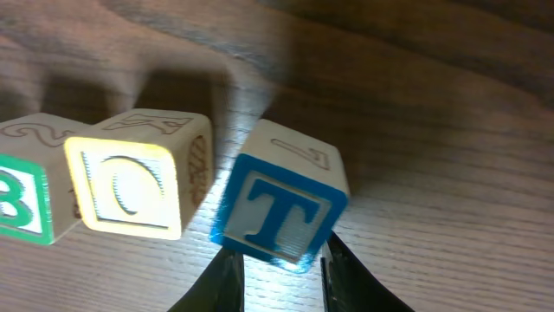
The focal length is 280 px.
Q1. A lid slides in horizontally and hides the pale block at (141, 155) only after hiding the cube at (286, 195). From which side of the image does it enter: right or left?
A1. right

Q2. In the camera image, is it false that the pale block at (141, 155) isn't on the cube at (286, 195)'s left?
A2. yes

